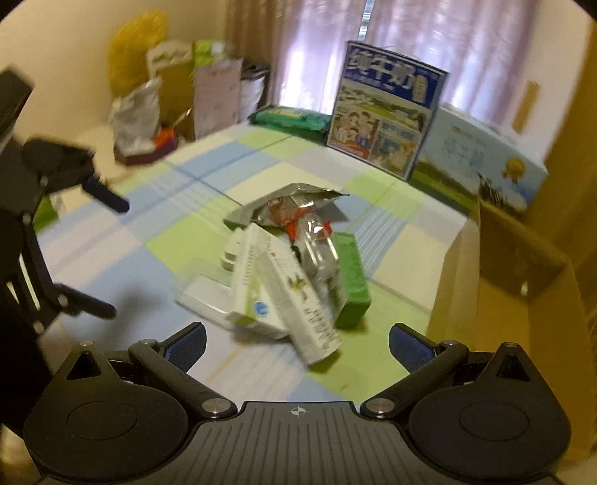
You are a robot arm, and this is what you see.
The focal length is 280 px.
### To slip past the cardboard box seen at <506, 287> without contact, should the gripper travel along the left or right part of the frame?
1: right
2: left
2: left

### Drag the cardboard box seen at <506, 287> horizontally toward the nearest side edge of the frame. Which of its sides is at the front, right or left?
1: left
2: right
2: right

